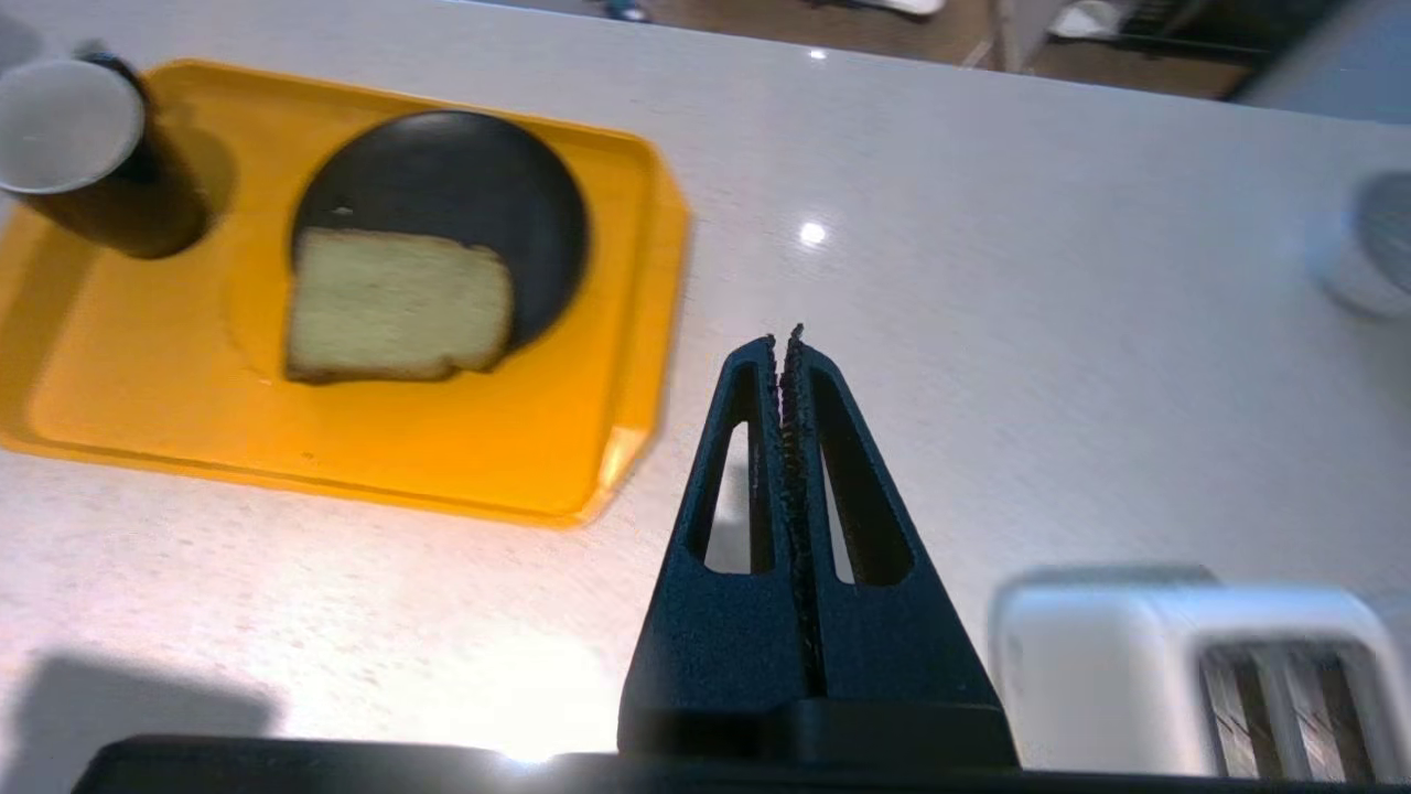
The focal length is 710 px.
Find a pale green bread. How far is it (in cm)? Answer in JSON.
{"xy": [404, 296], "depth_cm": 45.9}
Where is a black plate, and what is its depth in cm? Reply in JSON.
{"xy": [448, 174], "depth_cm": 51.5}
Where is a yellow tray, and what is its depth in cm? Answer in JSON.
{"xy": [144, 387], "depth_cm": 45.6}
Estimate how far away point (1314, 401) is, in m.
0.558
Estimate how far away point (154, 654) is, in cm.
41.1
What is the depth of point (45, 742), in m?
0.391
